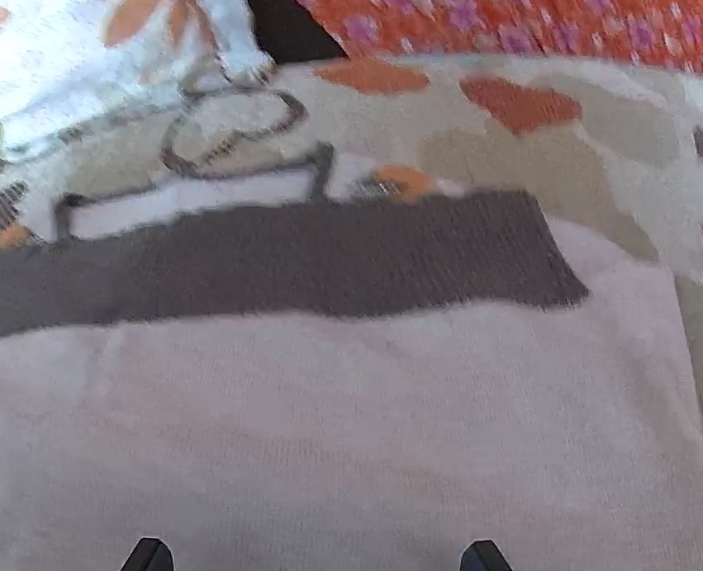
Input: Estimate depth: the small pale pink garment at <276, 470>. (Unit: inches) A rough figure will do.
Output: 6 in
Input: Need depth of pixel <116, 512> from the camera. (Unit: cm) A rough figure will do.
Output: 13 cm
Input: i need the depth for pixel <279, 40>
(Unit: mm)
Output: 437 mm
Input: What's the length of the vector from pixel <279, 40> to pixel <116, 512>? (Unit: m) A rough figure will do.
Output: 0.43 m
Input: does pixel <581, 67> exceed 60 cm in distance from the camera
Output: No
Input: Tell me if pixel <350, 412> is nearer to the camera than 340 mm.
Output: Yes
